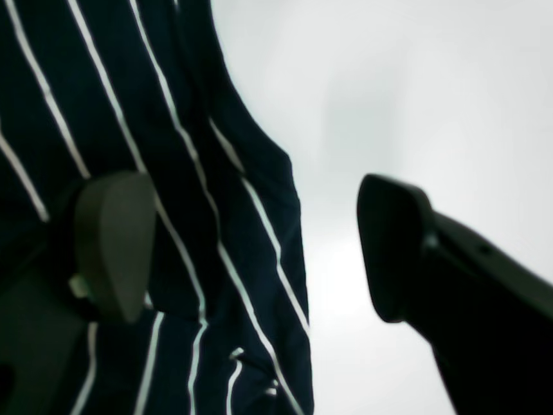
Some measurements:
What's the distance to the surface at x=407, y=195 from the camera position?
About 8.0 centimeters.

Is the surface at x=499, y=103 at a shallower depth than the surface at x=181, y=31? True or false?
False.

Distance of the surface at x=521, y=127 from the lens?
About 23.0 centimeters.

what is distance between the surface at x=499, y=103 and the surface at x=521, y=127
About 2.2 centimeters.

